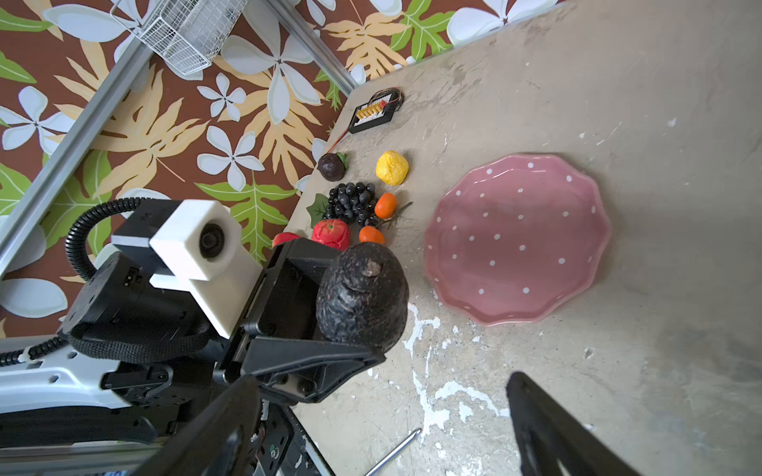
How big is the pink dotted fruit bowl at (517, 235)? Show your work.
Actual span ≈ 18.8 cm
Edge pixels: (487, 164), (544, 316)
Span in pixels = √((544 - 487)² + (316 - 164)²) = 162 px
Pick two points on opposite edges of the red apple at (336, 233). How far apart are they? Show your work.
Actual span ≈ 6.2 cm
Edge pixels: (315, 226), (349, 238)
Span in pixels = √((349 - 315)² + (238 - 226)²) = 36 px
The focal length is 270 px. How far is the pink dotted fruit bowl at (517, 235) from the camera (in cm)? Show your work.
Distance from the camera = focal length · actual span / span in pixels = 270 · 18.8 / 162 = 31.3 cm
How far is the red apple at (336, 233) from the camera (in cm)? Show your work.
Distance from the camera = focal length · actual span / span in pixels = 270 · 6.2 / 36 = 46.5 cm
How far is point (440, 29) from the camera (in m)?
0.57
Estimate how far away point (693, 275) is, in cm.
21.1
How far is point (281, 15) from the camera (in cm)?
67.9
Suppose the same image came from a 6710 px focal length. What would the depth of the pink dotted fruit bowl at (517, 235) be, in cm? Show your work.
Distance from the camera = focal length · actual span / span in pixels = 6710 · 18.8 / 162 = 778.7 cm
